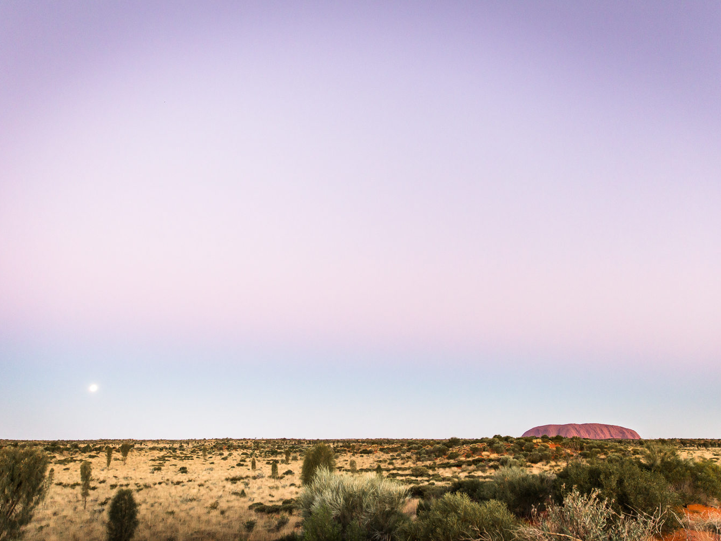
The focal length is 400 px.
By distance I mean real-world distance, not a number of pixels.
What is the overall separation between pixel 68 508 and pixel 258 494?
949cm

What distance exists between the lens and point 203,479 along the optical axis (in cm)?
3089

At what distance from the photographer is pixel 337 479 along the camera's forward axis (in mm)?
13737

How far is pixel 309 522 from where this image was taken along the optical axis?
10.7 m

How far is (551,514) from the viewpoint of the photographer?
7040 mm

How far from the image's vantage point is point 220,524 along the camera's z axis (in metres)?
17.2

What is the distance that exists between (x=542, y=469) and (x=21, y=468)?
2810cm

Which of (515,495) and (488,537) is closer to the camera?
(488,537)

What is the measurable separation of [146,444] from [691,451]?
81.7 meters

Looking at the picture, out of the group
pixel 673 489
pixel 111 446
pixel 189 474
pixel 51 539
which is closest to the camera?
pixel 673 489

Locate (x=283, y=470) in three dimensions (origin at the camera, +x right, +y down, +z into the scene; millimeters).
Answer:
(-7016, 18356, 36179)

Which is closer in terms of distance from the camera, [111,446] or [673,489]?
[673,489]

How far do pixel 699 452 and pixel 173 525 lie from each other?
46673mm

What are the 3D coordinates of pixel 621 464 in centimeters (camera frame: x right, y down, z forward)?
(955, 720, 1459)

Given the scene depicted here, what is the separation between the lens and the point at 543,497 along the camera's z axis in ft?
43.5

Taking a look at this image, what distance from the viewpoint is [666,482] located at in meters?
11.6

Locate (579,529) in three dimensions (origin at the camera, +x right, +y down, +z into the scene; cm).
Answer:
(365, 438, 666)

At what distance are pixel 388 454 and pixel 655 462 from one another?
3548cm

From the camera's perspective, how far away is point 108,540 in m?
13.9

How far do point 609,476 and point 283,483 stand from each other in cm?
2333

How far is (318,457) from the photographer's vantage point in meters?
20.3

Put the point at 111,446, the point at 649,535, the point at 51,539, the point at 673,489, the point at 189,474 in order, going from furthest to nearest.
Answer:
the point at 111,446 > the point at 189,474 > the point at 51,539 > the point at 673,489 > the point at 649,535

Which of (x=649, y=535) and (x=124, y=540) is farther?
(x=124, y=540)
